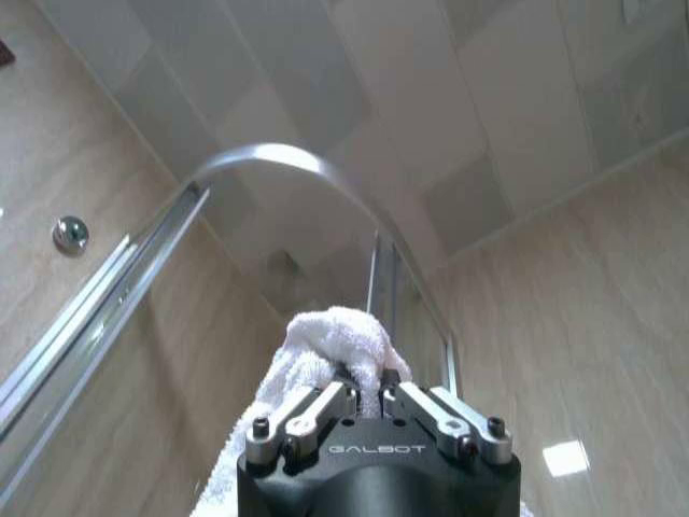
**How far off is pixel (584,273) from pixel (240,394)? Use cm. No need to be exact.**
My estimate is 122 cm.

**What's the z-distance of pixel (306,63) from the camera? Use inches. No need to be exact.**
Pixel (306,63) sits about 45 in away.

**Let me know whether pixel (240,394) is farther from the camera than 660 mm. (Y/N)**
Y

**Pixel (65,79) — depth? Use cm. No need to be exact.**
Pixel (65,79) sits about 123 cm away.

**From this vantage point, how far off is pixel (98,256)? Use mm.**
I'd say 1119 mm.

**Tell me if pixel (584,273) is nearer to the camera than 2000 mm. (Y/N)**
Y

